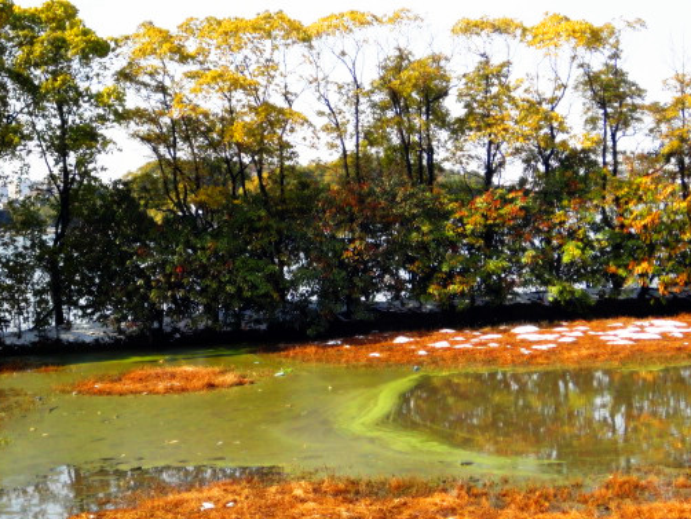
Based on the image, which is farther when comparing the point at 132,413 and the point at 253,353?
the point at 253,353

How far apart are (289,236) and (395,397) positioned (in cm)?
867

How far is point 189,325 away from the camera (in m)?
19.6

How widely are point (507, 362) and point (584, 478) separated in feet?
23.3

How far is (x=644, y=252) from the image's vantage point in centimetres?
1983

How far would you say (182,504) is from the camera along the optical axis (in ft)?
22.5

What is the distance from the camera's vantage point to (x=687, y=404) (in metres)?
10.5

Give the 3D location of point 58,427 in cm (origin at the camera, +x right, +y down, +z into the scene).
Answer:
(-446, 261, 1075)

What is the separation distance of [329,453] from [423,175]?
1552 centimetres

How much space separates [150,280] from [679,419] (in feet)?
45.6

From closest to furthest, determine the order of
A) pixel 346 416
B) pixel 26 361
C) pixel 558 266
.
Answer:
pixel 346 416
pixel 26 361
pixel 558 266

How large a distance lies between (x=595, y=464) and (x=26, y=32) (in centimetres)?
1806

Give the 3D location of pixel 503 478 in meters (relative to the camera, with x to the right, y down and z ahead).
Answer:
(1.72, 2.39, 7.47)

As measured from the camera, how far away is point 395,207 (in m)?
19.8

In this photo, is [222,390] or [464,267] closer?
[222,390]

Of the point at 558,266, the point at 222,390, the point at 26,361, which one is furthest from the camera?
the point at 558,266

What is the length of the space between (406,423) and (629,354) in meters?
6.36

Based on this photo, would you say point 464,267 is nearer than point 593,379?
No

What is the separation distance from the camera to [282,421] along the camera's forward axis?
10634 millimetres

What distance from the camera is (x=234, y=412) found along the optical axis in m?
11.3

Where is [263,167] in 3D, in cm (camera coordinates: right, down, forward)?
(-270, -305, 2251)

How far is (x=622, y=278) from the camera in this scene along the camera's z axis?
20.8 meters

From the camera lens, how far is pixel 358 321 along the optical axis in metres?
20.4
